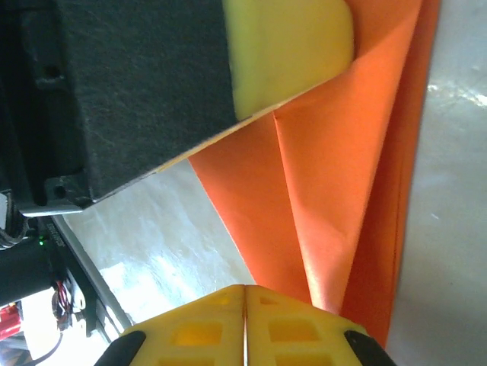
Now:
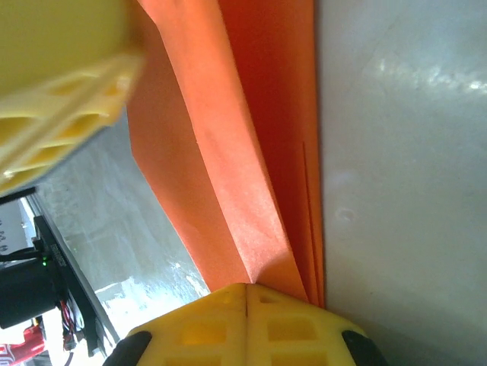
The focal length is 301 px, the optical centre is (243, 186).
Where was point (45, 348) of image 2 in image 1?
[20, 329]
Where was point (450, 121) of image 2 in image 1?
out of view
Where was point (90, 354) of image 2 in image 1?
[88, 335]
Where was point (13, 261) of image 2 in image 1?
[8, 240]
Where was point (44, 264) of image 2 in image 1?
[41, 243]
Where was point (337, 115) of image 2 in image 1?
[441, 122]
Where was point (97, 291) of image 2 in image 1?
[104, 272]
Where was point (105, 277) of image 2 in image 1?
[118, 259]
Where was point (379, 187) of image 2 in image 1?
[476, 190]
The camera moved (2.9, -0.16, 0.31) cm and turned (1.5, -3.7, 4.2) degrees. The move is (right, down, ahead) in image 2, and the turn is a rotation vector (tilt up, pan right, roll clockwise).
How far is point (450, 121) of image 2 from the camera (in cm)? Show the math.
Same point in image 1: out of view, so can't triangulate
Estimated depth ≈ 4.8 cm
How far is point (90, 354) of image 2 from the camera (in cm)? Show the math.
Same point in image 1: (88, 335)
Lens distortion: small
With the camera's turn undone = (88, 335) rotated by (-1.5, 3.7, -4.2) degrees = (121, 351)
Disparity in x = 121 − 90 = 31 px
Pixels from centre = 121 − 243 = -122 px
Depth = (focal length × move right − pixels from centre × move ahead) / disparity = (301 × 2.9 − (-122) × 0.31) / 31 = (872.9 − (-37.82)) / 31 = 910.72 / 31 = 29.4 cm
